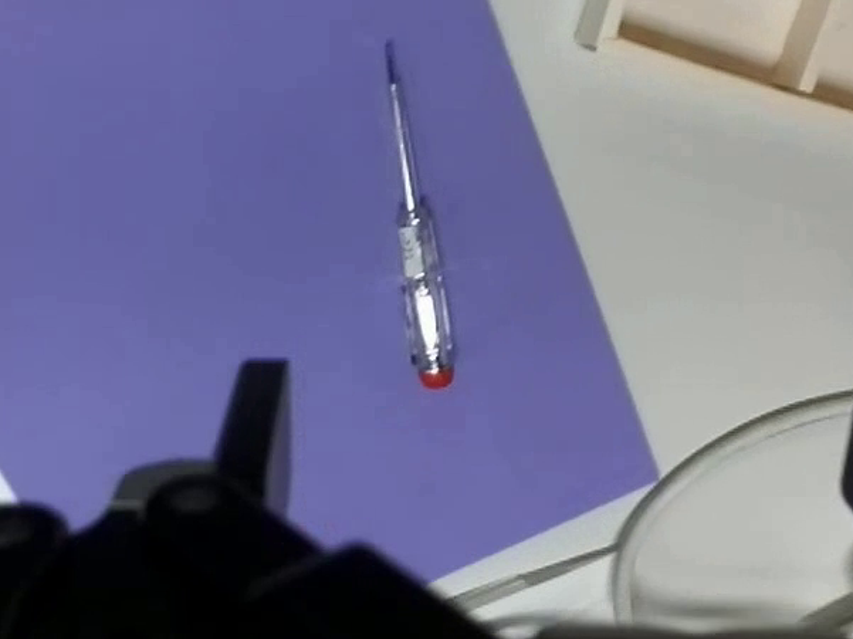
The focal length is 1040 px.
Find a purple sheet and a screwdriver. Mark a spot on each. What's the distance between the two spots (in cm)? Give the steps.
Purple sheet: pixel (81, 98), depth ≈ 39.3 cm
Screwdriver: pixel (422, 271), depth ≈ 42.6 cm
Difference across the image ≈ 14.5 cm
Depth difference = 42.6 - 39.3 = 3.3 cm
Straight-line distance = √(difference across the image² + depth difference²) = √(14.5² + 3.3²) = 14.9 cm
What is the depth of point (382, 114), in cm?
41.3
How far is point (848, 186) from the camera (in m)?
0.453
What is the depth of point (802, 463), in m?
0.491
